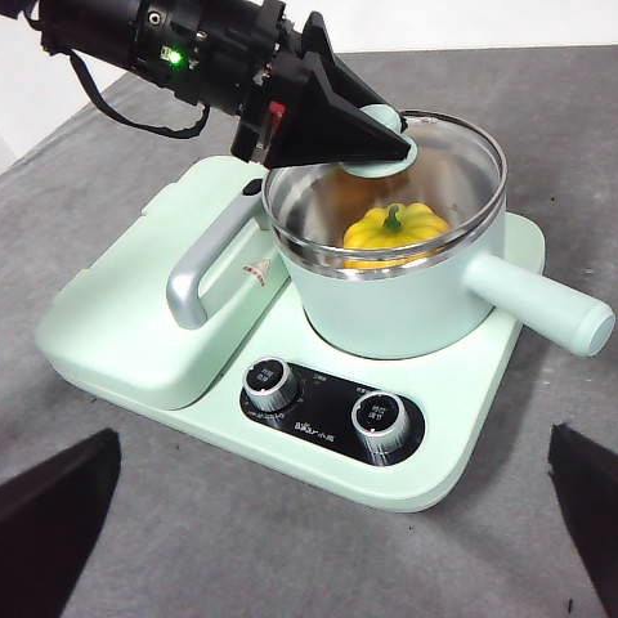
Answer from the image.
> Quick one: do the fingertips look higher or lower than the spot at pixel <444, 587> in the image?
The fingertips are higher in the image.
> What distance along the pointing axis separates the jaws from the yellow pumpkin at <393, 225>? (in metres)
It's 0.293 m.
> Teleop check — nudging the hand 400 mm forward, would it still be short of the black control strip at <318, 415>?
No.
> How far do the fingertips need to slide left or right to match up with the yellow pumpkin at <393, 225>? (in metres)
Approximately 0.041 m to the right.
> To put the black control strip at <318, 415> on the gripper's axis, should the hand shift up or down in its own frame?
Go down.
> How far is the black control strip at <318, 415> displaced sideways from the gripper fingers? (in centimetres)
Just about 1.0 cm to the left.
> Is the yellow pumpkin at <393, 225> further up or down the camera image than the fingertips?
In the camera image, the yellow pumpkin at <393, 225> appears further up.
